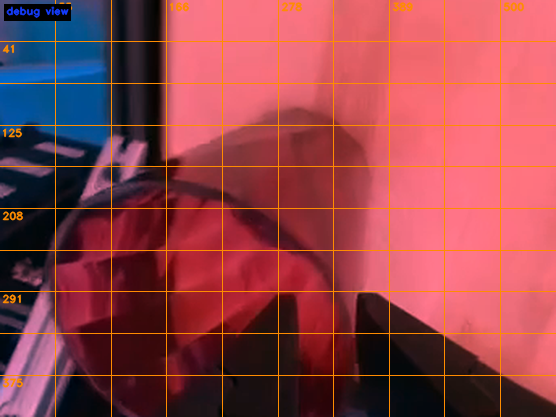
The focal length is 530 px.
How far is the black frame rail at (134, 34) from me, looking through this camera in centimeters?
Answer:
23.1
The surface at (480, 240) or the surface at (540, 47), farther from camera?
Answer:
surface at (480, 240)
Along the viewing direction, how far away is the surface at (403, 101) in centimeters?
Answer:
21.2
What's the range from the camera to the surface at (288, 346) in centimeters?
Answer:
8.0
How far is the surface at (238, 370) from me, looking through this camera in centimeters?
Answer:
6.9
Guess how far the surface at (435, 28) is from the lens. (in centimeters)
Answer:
19.8
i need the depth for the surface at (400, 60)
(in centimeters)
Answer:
20.7
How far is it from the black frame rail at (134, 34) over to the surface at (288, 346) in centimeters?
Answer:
19.1
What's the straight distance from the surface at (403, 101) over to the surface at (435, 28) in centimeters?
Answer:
2.9
